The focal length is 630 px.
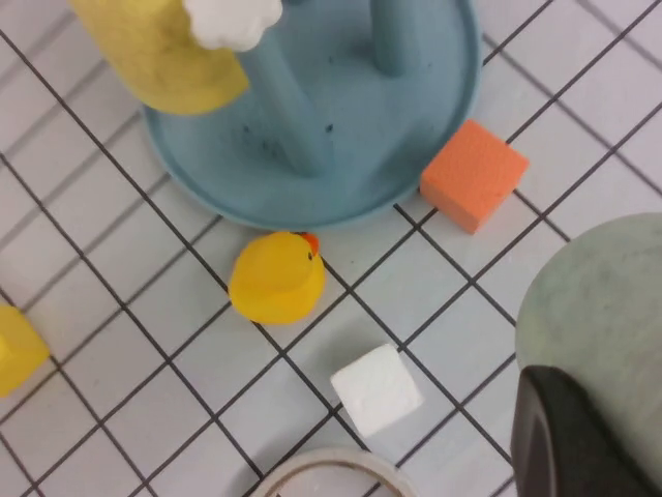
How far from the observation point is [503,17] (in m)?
0.348

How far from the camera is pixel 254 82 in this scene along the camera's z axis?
25.3 cm

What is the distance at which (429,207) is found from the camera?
332mm

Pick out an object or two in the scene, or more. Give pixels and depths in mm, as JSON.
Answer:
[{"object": "yellow duck", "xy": [274, 278], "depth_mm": 301}, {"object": "blue stand", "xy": [311, 155], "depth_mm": 321}, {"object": "yellow cup", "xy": [167, 53], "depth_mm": 249}, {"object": "yellow block", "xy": [16, 347], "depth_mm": 320}]

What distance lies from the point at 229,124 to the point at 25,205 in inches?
5.06

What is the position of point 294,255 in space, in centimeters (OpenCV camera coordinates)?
(-1.8, 0.0, 29.7)

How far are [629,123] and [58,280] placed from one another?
319 millimetres

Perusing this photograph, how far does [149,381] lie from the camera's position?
337 mm

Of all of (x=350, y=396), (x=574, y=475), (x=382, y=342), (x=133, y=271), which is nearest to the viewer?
(x=574, y=475)

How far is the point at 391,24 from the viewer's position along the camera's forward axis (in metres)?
0.310

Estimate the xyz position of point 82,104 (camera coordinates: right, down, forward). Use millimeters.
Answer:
(-148, -89, 375)

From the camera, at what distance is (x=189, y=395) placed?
332 mm

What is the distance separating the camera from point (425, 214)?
332mm

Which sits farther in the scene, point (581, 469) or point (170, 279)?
point (170, 279)

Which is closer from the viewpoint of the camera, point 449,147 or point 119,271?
point 449,147

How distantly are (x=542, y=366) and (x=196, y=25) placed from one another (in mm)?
159

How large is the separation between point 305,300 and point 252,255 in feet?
0.115

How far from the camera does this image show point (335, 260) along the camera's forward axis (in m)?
0.334
